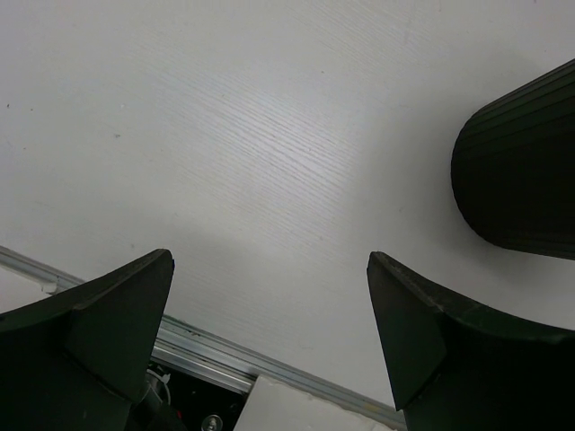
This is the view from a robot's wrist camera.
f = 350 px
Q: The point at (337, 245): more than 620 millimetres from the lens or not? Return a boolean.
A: false
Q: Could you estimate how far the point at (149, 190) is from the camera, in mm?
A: 336 millimetres
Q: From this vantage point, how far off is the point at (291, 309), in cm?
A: 36 centimetres
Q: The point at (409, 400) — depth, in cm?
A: 10 centimetres
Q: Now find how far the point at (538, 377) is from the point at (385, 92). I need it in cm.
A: 38 centimetres
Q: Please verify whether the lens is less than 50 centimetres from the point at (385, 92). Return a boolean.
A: true
